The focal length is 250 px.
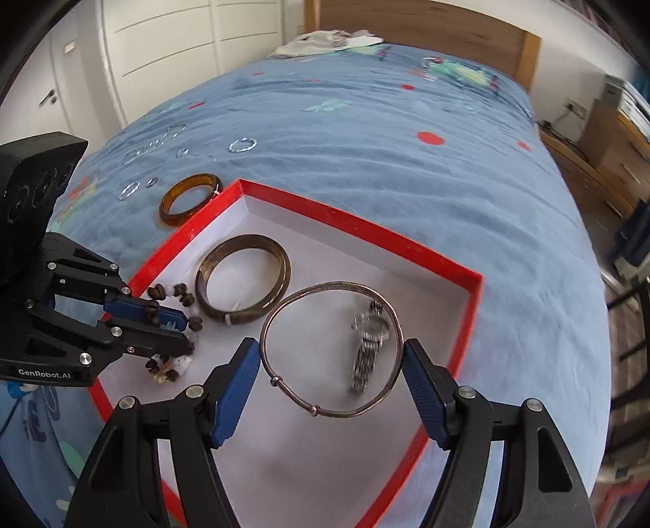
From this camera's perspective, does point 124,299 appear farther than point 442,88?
No

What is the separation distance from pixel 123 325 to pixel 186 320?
5.2 centimetres

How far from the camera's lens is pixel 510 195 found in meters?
0.241

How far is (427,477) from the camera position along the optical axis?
0.324 ft

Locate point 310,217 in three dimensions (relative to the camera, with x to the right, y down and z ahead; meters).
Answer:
(-0.015, -0.044, 0.183)

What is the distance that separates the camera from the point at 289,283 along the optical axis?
173 mm

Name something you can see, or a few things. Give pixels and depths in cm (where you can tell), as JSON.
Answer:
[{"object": "wooden headboard", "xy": [427, 29]}, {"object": "red box", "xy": [471, 308], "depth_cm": 12.7}, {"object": "bedspread", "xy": [406, 171], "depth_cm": 25.4}, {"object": "brown bead bracelet", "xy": [175, 300]}, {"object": "amber bangle", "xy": [188, 199]}, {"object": "silver watch", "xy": [367, 349], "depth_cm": 14.0}]

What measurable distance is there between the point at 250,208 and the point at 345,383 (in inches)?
6.58

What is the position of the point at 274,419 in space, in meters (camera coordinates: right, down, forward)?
(-0.033, 0.083, 0.126)

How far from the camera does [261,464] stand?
110 mm

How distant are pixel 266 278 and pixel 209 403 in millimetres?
120

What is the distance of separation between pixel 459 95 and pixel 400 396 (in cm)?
86.3

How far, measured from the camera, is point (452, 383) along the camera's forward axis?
0.259 feet

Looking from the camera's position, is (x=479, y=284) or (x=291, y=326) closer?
(x=479, y=284)

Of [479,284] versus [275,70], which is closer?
[479,284]

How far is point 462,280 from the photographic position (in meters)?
0.139

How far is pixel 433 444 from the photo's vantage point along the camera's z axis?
110 mm

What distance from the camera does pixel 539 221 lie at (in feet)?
0.708
